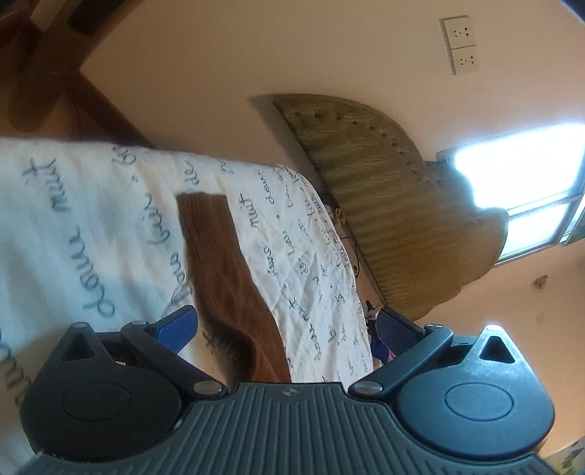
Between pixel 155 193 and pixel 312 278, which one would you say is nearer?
pixel 155 193

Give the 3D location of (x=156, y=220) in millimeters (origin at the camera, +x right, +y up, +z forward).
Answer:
(-90, 17, 172)

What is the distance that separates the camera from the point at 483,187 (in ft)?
2.934

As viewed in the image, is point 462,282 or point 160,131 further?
point 462,282

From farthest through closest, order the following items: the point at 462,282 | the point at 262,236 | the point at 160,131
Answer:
1. the point at 462,282
2. the point at 160,131
3. the point at 262,236

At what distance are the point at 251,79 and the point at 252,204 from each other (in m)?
0.446

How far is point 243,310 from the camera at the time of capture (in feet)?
0.726

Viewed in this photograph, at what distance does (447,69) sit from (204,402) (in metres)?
0.815

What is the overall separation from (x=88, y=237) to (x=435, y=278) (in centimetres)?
163.3

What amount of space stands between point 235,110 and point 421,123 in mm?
530

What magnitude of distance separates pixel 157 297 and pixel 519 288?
2.777 m

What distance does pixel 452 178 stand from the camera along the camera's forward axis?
31.54 inches

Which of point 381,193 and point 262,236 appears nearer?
point 262,236

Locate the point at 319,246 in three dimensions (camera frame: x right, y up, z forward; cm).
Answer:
(5.1, -0.2, 44.7)

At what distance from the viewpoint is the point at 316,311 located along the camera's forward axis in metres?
0.347

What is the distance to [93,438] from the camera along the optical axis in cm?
3.5

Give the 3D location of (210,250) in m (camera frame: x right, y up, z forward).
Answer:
(-0.062, -0.004, 0.214)

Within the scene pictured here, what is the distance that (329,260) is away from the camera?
459 millimetres

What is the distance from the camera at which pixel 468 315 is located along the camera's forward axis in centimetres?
199.3

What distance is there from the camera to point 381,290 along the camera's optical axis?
1512mm

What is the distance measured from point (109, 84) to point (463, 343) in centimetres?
84.6

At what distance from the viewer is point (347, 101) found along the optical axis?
0.617m

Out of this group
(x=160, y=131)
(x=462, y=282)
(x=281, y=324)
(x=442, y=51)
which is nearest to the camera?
(x=281, y=324)
